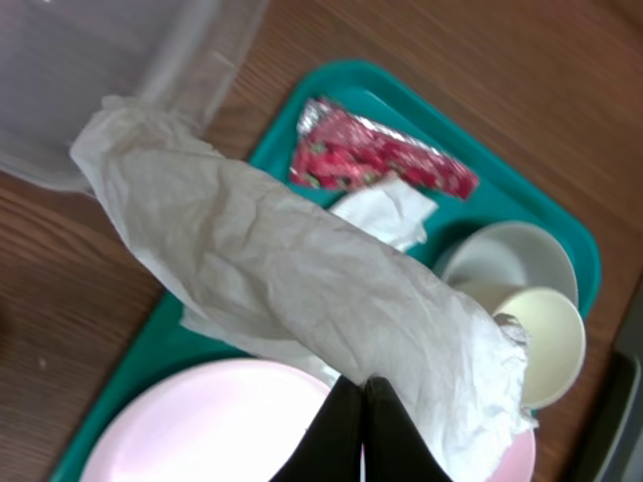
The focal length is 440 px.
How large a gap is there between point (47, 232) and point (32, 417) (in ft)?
0.383

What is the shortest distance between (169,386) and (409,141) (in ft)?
0.755

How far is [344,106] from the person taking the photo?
31.2cm

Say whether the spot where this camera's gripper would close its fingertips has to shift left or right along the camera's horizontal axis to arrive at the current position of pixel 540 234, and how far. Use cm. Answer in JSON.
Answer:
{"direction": "right", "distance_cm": 15.0}

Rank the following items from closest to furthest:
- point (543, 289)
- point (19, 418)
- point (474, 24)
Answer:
point (543, 289) → point (19, 418) → point (474, 24)

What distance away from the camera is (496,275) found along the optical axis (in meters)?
0.330

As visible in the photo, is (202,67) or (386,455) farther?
(202,67)

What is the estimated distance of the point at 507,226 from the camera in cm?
29.2

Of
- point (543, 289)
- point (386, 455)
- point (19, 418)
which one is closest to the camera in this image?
point (386, 455)

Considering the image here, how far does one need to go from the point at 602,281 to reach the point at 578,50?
0.685 feet

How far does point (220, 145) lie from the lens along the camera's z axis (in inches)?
11.89

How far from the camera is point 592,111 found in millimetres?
364

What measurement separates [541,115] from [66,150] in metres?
0.354

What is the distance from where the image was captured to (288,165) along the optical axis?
0.306m

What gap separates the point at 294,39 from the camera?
0.308 meters

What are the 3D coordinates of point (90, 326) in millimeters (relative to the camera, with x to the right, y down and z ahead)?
(-147, 55, 293)

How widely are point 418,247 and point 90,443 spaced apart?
0.850ft

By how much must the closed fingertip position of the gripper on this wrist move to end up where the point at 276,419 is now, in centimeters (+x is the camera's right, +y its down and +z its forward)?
(-4.0, 9.4, 22.0)

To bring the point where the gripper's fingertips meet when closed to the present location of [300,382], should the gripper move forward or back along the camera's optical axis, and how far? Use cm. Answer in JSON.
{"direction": "forward", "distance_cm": 21.6}

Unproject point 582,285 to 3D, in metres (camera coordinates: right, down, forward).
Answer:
(0.227, 0.039, 0.357)

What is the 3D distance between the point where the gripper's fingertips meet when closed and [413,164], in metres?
0.231

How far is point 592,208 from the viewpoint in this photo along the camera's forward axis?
14.59 inches

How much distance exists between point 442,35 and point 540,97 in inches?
3.98

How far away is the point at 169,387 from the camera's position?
11.64 inches

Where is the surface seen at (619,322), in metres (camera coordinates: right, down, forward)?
(0.284, 0.077, 0.387)

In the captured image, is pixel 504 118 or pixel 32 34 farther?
pixel 504 118

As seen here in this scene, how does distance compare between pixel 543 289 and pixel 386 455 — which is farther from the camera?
pixel 543 289
